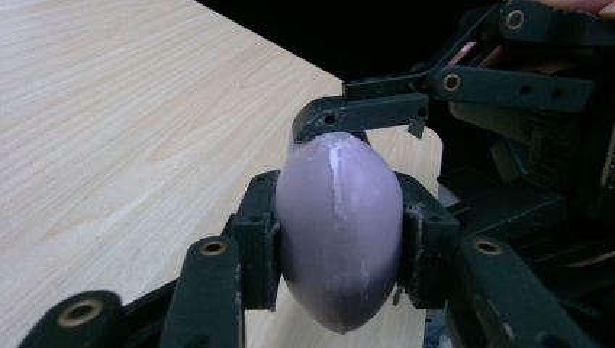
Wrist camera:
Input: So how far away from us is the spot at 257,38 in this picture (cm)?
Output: 47.2cm.
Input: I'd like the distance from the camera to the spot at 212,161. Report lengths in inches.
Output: 11.3in.
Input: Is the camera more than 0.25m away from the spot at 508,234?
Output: No.
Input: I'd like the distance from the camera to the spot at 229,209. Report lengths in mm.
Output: 259mm.
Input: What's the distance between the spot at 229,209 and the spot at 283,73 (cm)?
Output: 24.1cm.
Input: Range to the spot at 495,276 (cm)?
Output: 5.9cm.
